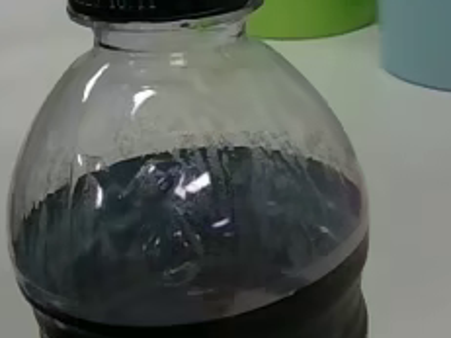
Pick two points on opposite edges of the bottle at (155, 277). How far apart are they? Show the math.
Real span ≈ 6.1 cm
Opposite edges: (18, 277), (360, 277)
Span in pixels = 360 - 18 = 342 px
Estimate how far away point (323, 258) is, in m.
0.13
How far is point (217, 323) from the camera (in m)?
0.13
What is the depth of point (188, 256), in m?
0.12
